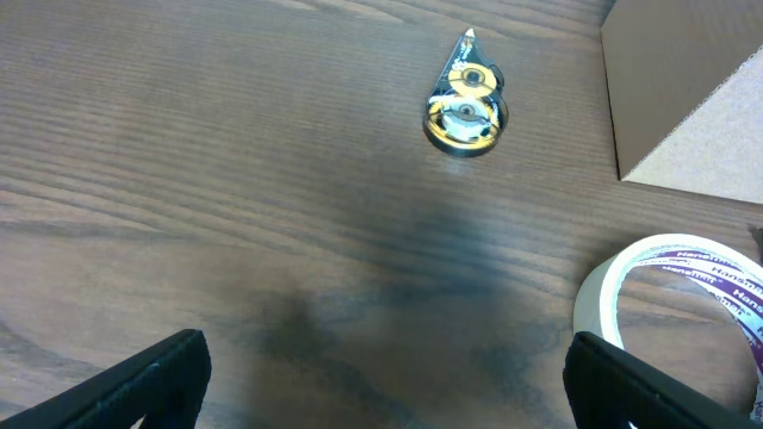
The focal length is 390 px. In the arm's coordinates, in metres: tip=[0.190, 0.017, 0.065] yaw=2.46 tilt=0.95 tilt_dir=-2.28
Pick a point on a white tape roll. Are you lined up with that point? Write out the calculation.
White tape roll: at (713, 266)
Going straight down, the gripper lands at: (373, 380)
Gap right in the image ≈ 0.154 m
Gap up in the image ≈ 0.048 m
Image right, in the arm's axes = (cos(yaw), sin(yaw)) = (cos(2.46), sin(2.46)) = (-0.777, 0.630)
Image up, in the arm's axes = (-sin(yaw), cos(yaw)) = (-0.630, -0.777)
Move = gap right * image right + gap up * image up = 0.154 * (-0.777, 0.630) + 0.048 * (-0.630, -0.777) = (-0.150, 0.060) m
New position = tip + move = (0.190, 0.017) + (-0.150, 0.060) = (0.040, 0.077) m
Distance to move = sqrt((-0.150)^2 + 0.060^2) = 0.162 m
Lined up (within 0.02 m)? 0.162 >= 0.02, so no
